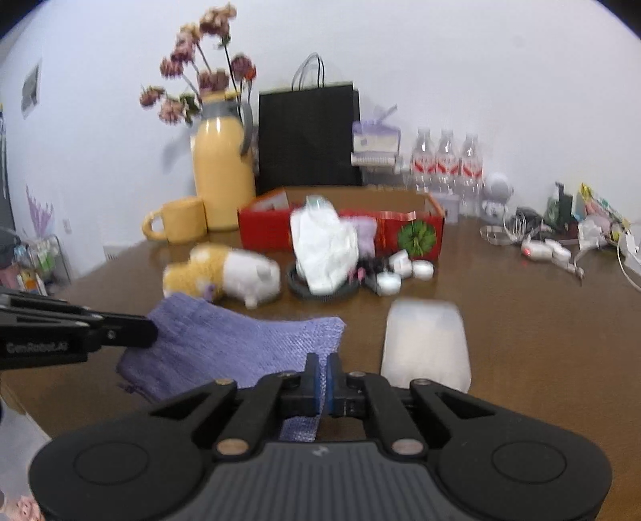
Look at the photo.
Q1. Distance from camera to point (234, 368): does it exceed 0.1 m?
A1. yep

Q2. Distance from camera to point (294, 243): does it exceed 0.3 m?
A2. yep

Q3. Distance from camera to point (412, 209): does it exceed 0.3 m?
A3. yep

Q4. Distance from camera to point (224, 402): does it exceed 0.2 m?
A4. nope

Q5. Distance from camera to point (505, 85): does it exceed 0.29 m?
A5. yep

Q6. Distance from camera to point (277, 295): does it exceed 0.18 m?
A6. yep

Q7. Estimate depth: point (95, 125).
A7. approximately 0.886 m

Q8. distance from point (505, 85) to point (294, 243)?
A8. approximately 0.727 m

